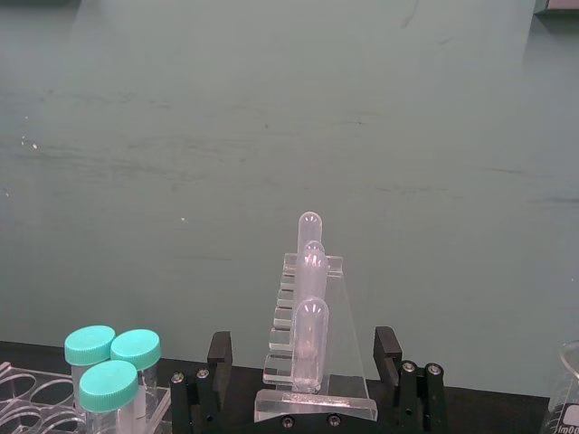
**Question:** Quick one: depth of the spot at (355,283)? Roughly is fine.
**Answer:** Around 30 in.

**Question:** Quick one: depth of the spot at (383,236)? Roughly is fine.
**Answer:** Around 28 in.

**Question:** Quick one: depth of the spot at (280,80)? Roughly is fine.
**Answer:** Around 26 in.

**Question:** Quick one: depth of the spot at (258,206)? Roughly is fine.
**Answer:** Around 29 in.

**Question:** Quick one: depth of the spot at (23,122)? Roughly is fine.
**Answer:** Around 28 in.

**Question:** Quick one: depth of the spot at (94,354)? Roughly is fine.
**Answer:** Around 10 in.

